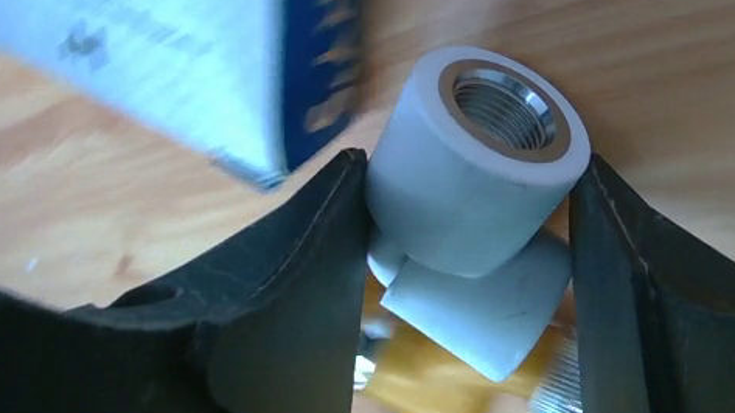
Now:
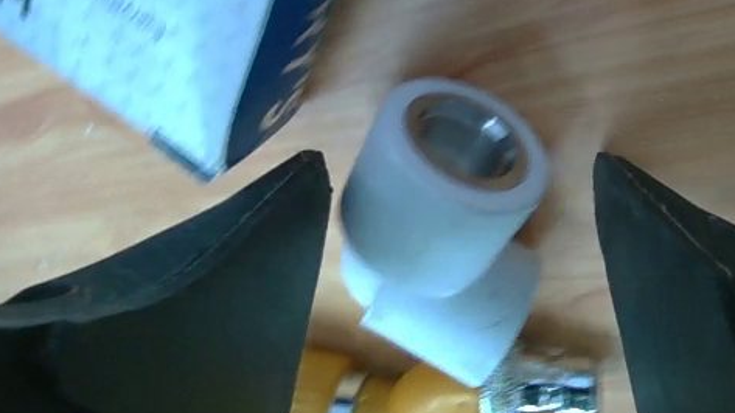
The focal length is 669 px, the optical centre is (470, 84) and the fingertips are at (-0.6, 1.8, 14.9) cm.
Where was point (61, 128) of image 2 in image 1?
[75, 135]
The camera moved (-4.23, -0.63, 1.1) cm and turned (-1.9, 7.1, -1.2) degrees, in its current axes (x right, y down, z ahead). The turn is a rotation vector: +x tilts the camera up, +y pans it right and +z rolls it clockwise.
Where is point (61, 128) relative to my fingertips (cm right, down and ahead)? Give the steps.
Same point in image 1: (75, 135)
Lens distortion: small
With the camera's turn undone = (75, 135) rotated by (1.9, -7.1, 1.2) degrees = (-46, 106)
Shift in x = -46 - 61 = -107 px
Pixels from centre = -46 - 470 = -516 px
Depth = (focal length * move right - pixels from centre * move ahead) / shift = (669 * (-4.23) - (-516) * 1.1) / (-107) = (-2829.87 - (-567.6)) / (-107) = -2262.27 / (-107) = 21.1 cm
Right of the camera = (x - centre x) * depth / focal length = (61 - 470) * 21.1 / 669 = -12.9 cm
Down from the camera = (y - centre y) * depth / focal length = (128 - 84) * 21.1 / 669 = 1.4 cm
From the fingertips = (right, down, depth) - fingertips = (-12.9, 1.4, 21.1) - (-0.6, 1.8, 14.9) = (-12.3, -0.4, 6.2) cm
Would closing now pinch that exact spot? no
